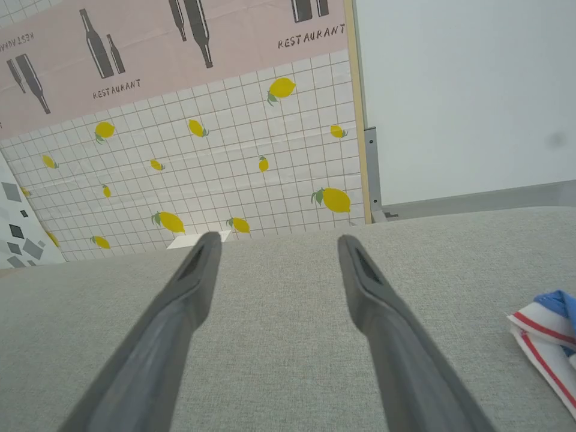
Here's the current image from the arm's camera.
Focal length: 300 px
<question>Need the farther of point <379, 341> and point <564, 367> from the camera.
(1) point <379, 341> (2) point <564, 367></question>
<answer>(2) point <564, 367></answer>
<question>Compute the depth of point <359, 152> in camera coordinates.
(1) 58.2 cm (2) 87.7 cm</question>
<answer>(2) 87.7 cm</answer>
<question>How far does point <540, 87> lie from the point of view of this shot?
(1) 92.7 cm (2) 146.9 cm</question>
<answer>(1) 92.7 cm</answer>
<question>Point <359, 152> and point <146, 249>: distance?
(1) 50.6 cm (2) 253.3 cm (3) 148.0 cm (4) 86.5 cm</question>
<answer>(4) 86.5 cm</answer>
